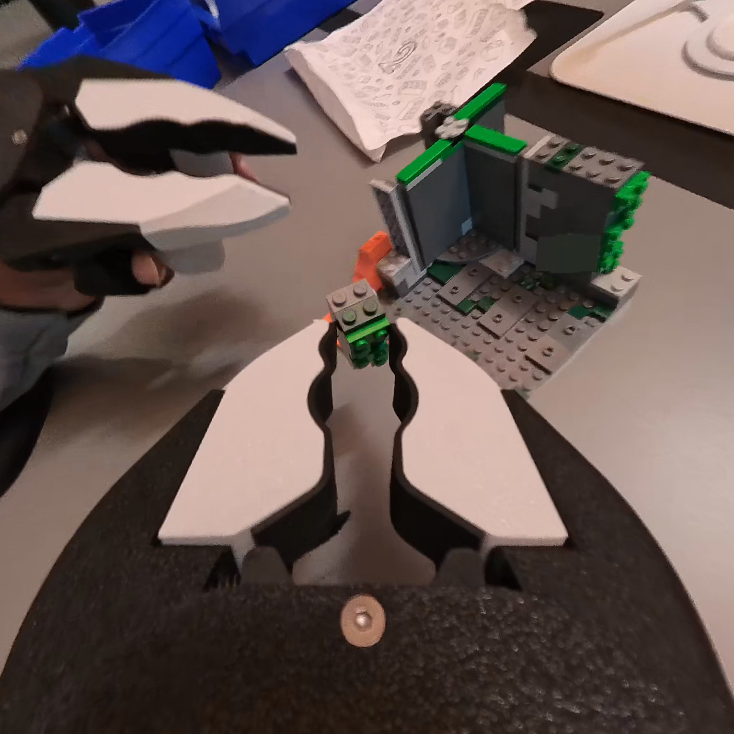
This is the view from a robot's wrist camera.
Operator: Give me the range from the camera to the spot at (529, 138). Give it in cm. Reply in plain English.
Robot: Relative to the camera, the spot at (529, 138) sits at a depth of 28 centimetres.
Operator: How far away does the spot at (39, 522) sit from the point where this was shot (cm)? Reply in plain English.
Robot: The depth of the spot at (39, 522) is 25 centimetres.
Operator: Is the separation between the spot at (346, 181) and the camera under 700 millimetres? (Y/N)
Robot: Y
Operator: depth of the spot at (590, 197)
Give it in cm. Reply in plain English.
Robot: In this image, the depth of the spot at (590, 197) is roughly 16 centimetres.
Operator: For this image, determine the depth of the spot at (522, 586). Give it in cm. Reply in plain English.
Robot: From the lens, the spot at (522, 586) is about 6 centimetres away.
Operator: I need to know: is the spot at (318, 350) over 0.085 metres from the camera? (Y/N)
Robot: Y
